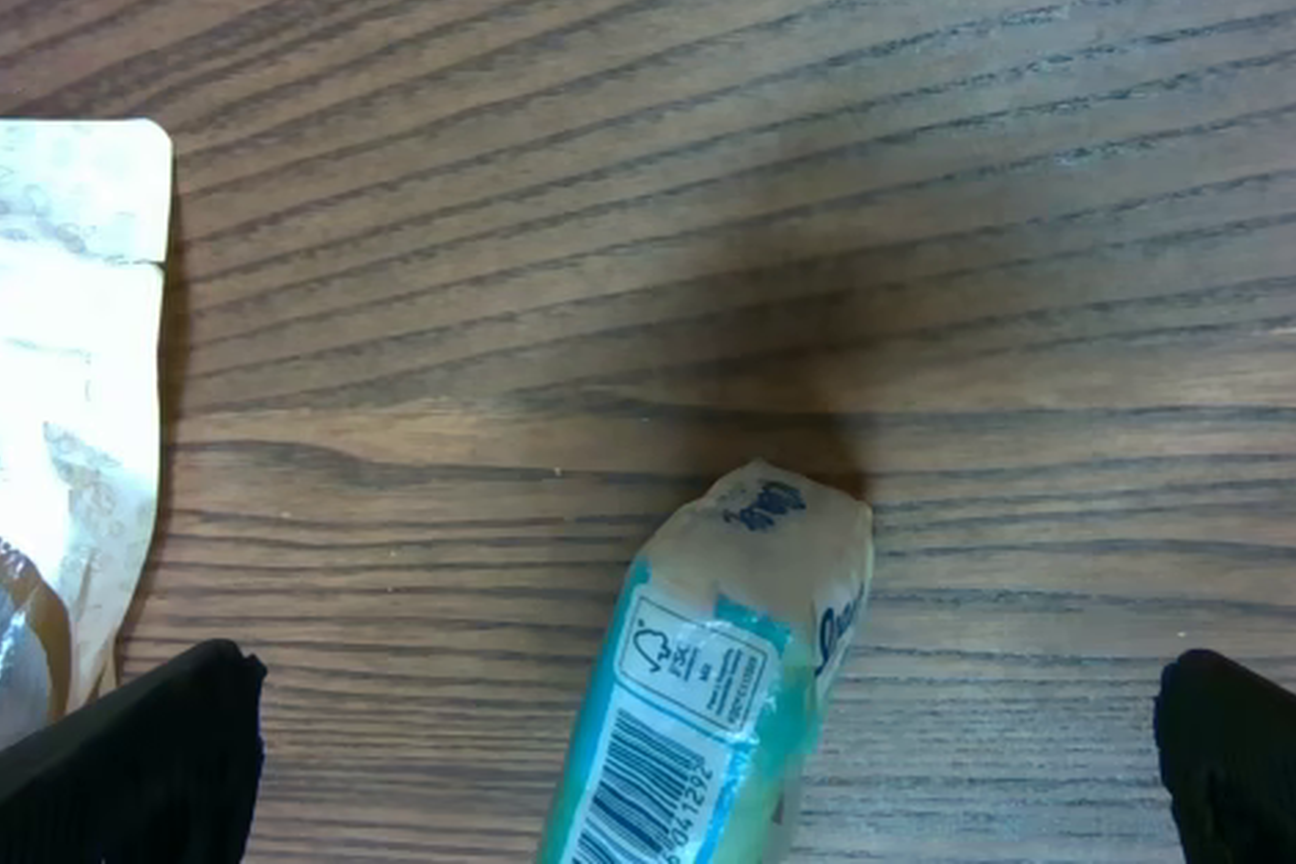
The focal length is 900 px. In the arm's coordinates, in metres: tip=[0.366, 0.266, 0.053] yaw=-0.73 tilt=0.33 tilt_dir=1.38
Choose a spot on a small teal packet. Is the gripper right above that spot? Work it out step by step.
Small teal packet: pixel (744, 601)
Where the gripper would land: (738, 668)
Error right in the picture ~ 0.000 m
Error up in the picture ~ 0.007 m
Picture right, in the arm's axes = (cos(yaw), sin(yaw)) = (cos(-0.73), sin(-0.73)) = (0.745, -0.667)
Picture up, in the arm's axes = (-sin(yaw), cos(yaw)) = (0.667, 0.745)
Move = error right * picture right + error up * picture up = 0.000 * (0.745, -0.667) + 0.007 * (0.667, 0.745) = (0.005, 0.005) m
Target = tip + move = (0.366, 0.266) + (0.005, 0.005) = (0.371, 0.271) m
Length of the move = sqrt(0.005**2 + 0.005**2) = 0.007 m
Lined up (within 0.02 m)? 0.007 < 0.02, so yes
